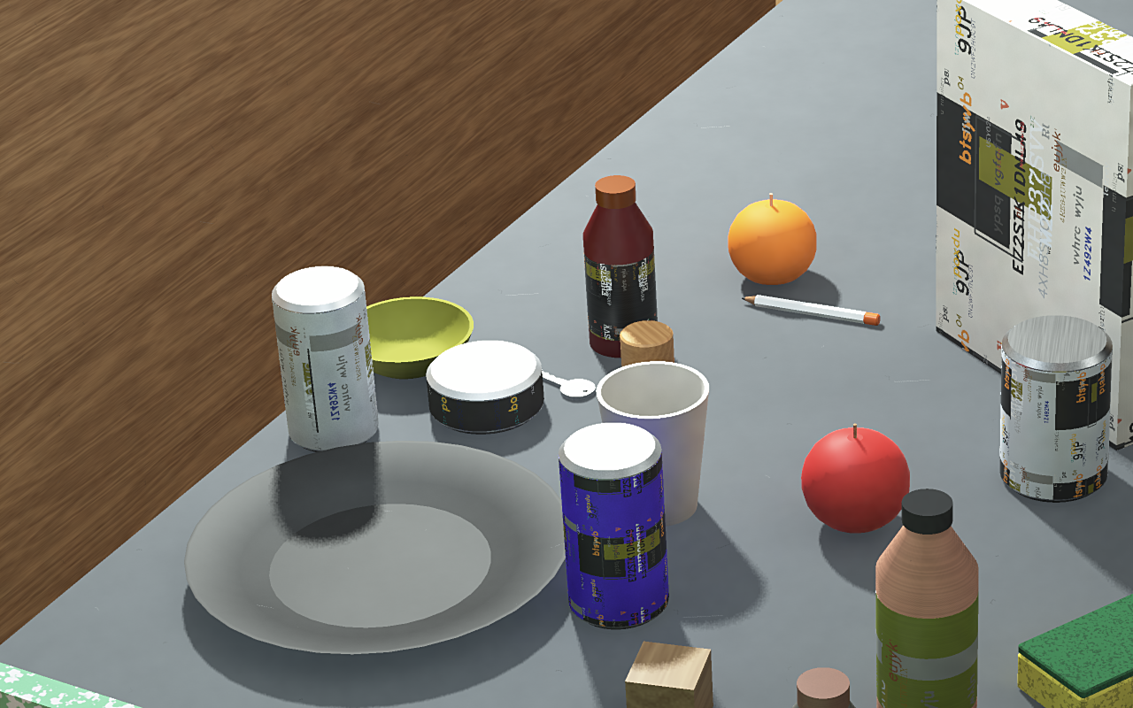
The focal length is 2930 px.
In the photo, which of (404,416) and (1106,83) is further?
(404,416)

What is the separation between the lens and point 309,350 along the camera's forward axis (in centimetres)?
207.1

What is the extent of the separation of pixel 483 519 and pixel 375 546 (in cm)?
7.7

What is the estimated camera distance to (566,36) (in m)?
3.11

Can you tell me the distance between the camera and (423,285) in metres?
2.95

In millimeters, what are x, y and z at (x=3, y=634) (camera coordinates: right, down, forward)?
(-474, 236, 2462)

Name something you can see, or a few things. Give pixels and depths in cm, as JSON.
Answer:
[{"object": "bowl", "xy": [414, 334], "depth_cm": 224.8}, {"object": "bottle", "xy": [618, 265], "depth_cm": 217.3}]

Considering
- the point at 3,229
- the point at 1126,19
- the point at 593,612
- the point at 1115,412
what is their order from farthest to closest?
1. the point at 1126,19
2. the point at 3,229
3. the point at 1115,412
4. the point at 593,612

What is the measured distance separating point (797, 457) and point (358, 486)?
312 mm

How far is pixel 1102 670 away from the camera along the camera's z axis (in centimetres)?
177.7

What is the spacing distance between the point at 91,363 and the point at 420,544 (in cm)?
59.5

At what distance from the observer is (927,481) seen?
6.679 feet

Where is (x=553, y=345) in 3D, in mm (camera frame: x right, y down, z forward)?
(-10, -6, 2235)

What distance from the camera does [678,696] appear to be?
5.816 ft

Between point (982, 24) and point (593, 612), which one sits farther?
point (982, 24)

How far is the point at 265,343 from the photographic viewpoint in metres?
2.72

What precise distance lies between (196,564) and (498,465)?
0.747ft

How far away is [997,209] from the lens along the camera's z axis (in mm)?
2097
